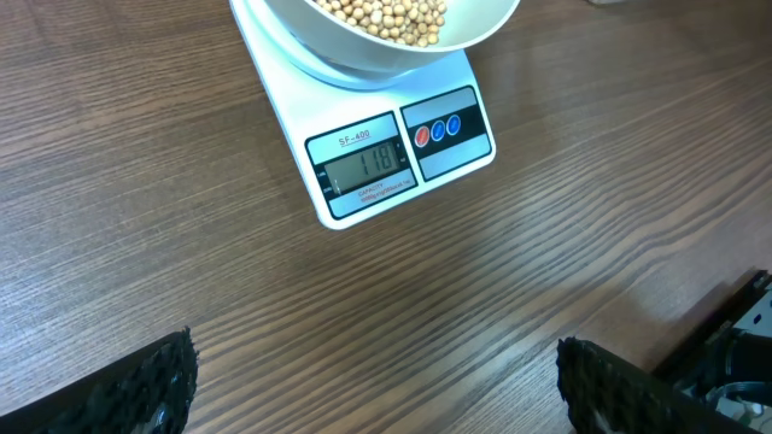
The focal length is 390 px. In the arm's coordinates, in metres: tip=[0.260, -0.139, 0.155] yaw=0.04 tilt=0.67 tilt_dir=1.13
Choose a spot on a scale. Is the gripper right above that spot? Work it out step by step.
Scale: at (390, 134)
Going straight down, the gripper lands at: (293, 301)
Error right in the image ~ 0.058 m
Error up in the image ~ 0.113 m
Image right, in the arm's axes = (cos(yaw), sin(yaw)) = (cos(0.04), sin(0.04)) = (0.999, 0.040)
Image up, in the arm's axes = (-sin(yaw), cos(yaw)) = (-0.040, 0.999)
Move = error right * image right + error up * image up = 0.058 * (0.999, 0.040) + 0.113 * (-0.040, 0.999) = (0.053, 0.115) m
New position = tip + move = (0.260, -0.139) + (0.053, 0.115) = (0.313, -0.024) m
Distance to move = sqrt(0.053**2 + 0.115**2) = 0.127 m
Lined up (within 0.02 m)? 0.127 >= 0.02, so no
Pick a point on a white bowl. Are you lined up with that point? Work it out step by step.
White bowl: at (352, 48)
Going straight down, the gripper lands at: (293, 301)
Error right in the image ~ 0.012 m
Error up in the image ~ 0.130 m
Image right, in the arm's axes = (cos(yaw), sin(yaw)) = (cos(0.04), sin(0.04)) = (0.999, 0.040)
Image up, in the arm's axes = (-sin(yaw), cos(yaw)) = (-0.040, 0.999)
Move = error right * image right + error up * image up = 0.012 * (0.999, 0.040) + 0.130 * (-0.040, 0.999) = (0.007, 0.130) m
New position = tip + move = (0.260, -0.139) + (0.007, 0.130) = (0.267, -0.009) m
Distance to move = sqrt(0.007**2 + 0.130**2) = 0.130 m
Lined up (within 0.02 m)? 0.130 >= 0.02, so no
